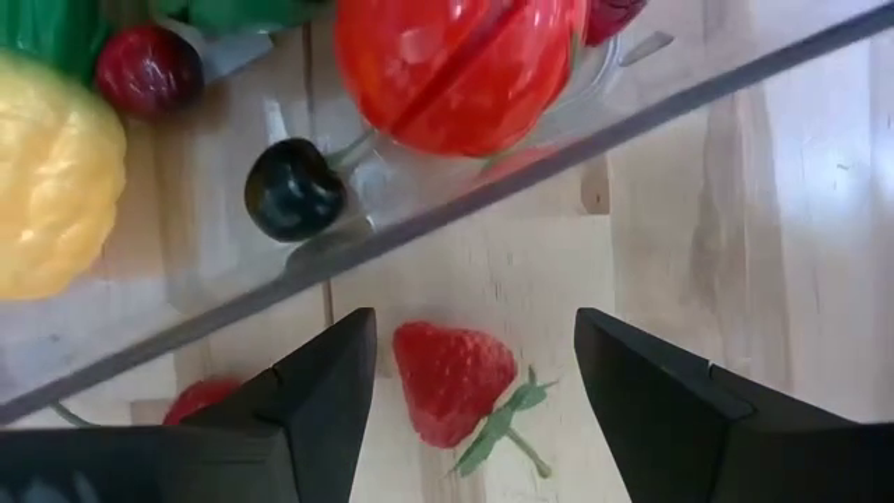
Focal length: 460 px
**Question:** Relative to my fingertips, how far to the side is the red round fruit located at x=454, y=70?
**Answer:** From here, 9 millimetres left.

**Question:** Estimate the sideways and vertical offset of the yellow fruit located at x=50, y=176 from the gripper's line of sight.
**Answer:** That's 89 millimetres left and 38 millimetres up.

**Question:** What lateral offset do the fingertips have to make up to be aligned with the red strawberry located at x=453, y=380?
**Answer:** Just about 8 millimetres left.

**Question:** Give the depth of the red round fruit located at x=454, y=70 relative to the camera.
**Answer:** 82 millimetres or so.

